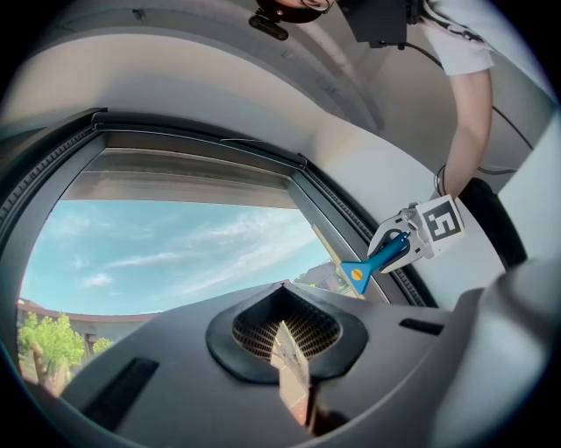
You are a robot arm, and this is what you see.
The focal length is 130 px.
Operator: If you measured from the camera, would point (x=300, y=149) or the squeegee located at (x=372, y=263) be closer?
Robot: squeegee located at (x=372, y=263)
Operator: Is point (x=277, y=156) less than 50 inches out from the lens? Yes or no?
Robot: yes
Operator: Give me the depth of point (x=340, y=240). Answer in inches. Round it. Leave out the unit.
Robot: 19
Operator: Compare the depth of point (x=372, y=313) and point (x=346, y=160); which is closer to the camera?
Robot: point (x=372, y=313)
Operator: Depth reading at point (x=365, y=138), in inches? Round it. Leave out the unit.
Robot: 16
